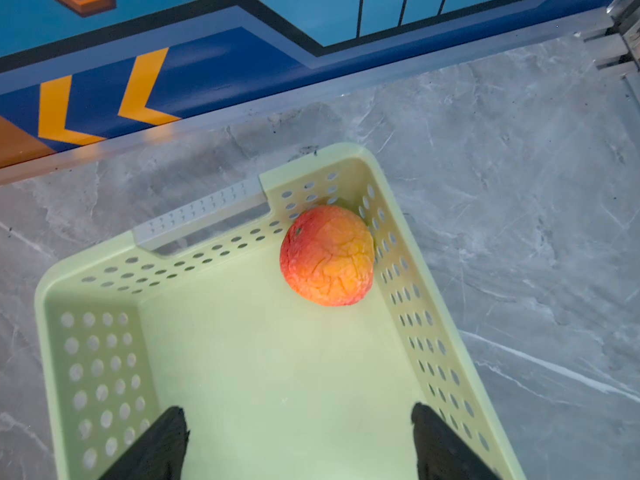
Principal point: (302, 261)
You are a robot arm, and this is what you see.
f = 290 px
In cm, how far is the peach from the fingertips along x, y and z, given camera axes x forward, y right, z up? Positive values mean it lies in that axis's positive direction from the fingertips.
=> (8.4, 1.7, 5.1)
